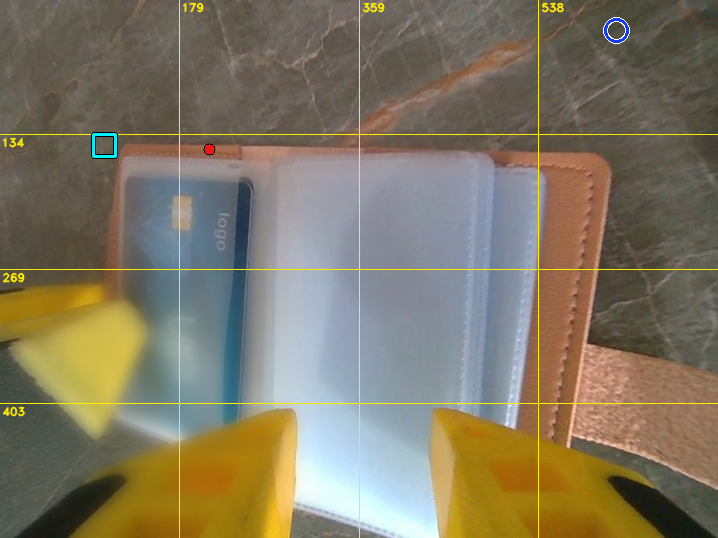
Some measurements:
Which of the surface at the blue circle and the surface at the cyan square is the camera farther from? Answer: The surface at the cyan square.
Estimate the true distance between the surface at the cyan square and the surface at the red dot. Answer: About 0.056 m.
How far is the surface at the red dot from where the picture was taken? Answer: About 0.146 m.
